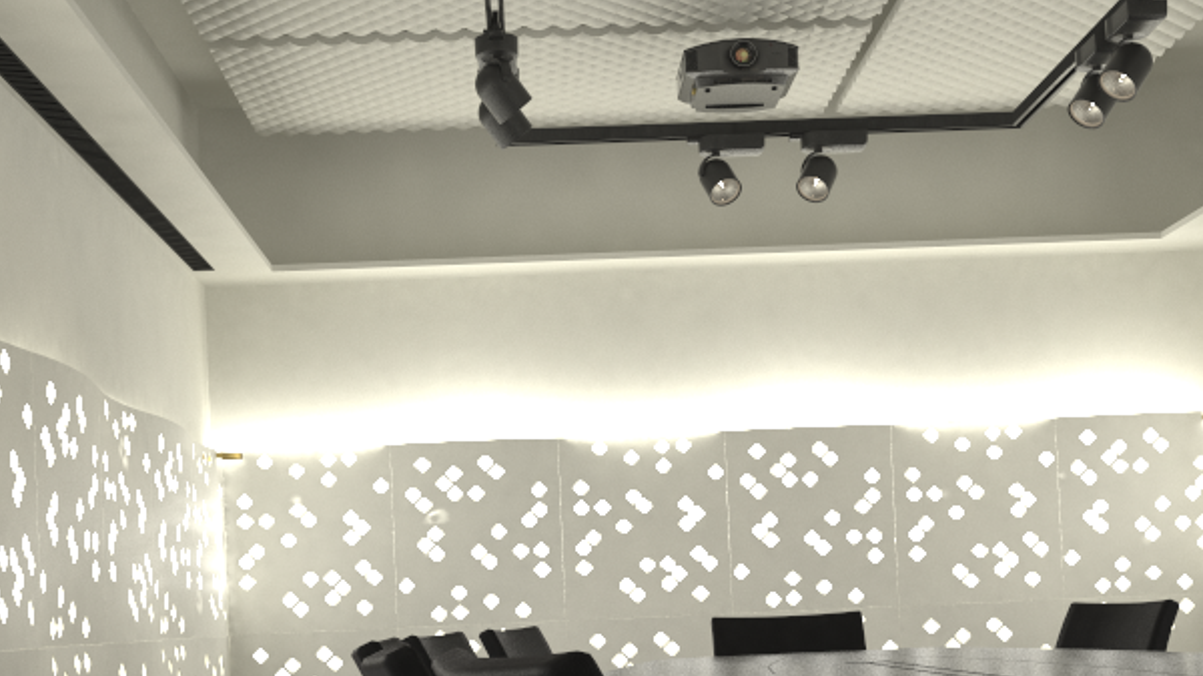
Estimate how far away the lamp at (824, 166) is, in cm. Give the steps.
Edges: (861, 129), (809, 201)
Physical span ≈ 24.5 cm
Span in pixels = sqrt((861 - 809)^2 + (201 - 129)^2) = 89 px
Focal length ≈ 1780 px
Distance = focal length * physical span / span in pixels = 1780 * 24.5 / 89 = 490.0 cm
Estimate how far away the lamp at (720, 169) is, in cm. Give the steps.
Edges: (726, 133), (726, 206)
Physical span ≈ 20.0 cm
Span in pixels = 206 - 133 = 73 px
Distance = focal length * physical span / span in pixels = 1780 * 20.0 / 73 = 487.7 cm
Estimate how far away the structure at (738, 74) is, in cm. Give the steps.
Edges: (677, 75), (797, 72)
Physical span ≈ 34.9 cm
Span in pixels = sqrt((797 - 677)^2 + (75 - 72)^2) = 120 px
Distance = focal length * physical span / span in pixels = 1780 * 34.9 / 120 = 517.7 cm
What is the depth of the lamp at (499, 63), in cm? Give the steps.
Edges: (490, 15), (516, 119)
Physical span ≈ 24.0 cm
Span in pixels = sqrt((516 - 490)^2 + (119 - 15)^2) = 107 px
Distance = focal length * physical span / span in pixels = 1780 * 24.0 / 107 = 399.3 cm
